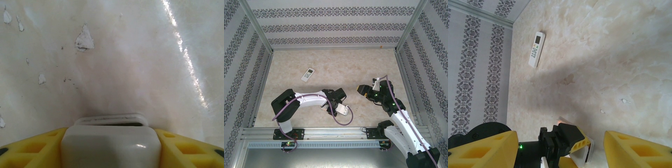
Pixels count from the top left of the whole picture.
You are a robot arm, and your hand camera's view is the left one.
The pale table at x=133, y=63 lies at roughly 9 cm from the camera.
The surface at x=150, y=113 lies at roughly 9 cm from the camera.
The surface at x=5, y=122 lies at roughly 11 cm from the camera.
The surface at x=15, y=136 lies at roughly 11 cm from the camera.
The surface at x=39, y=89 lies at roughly 10 cm from the camera.
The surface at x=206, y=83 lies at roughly 9 cm from the camera.
